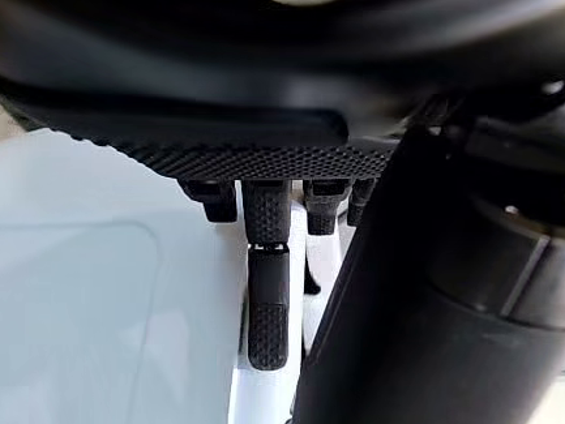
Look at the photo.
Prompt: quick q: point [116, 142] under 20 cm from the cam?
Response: Yes

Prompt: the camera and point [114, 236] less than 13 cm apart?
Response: No

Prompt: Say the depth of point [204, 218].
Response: 18.0 cm

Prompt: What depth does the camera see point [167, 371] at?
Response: 15.0 cm

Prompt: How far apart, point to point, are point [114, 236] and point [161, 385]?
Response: 8.0 cm

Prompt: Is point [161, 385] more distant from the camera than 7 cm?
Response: Yes

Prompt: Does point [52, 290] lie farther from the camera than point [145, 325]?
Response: Yes

